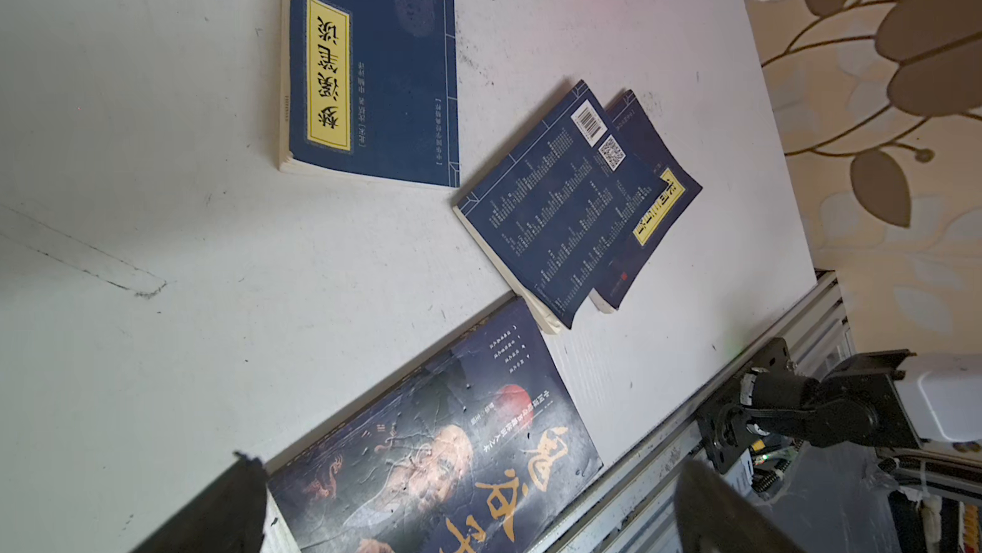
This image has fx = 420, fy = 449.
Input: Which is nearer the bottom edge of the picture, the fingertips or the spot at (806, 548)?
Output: the spot at (806, 548)
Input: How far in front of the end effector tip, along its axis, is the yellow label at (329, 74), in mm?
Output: 232 mm
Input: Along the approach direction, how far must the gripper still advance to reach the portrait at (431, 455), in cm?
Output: 13.0 cm
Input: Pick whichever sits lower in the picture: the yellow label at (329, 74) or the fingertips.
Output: the fingertips
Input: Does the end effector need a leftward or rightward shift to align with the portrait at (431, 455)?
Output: left
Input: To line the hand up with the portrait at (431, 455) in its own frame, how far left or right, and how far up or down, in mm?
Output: 28 mm to the left, then 160 mm down
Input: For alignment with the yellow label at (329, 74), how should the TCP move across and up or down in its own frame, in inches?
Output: 3.7 in to the left, then 2.2 in up
